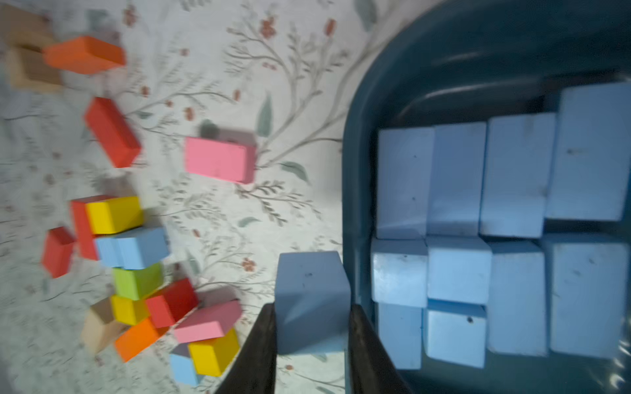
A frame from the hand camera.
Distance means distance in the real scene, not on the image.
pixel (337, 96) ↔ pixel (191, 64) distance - 13.0 centimeters
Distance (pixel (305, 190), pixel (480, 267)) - 11.7 centimeters
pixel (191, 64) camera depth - 18.6 centimeters
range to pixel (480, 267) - 11.7 centimeters
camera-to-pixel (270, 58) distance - 16.4 centimeters
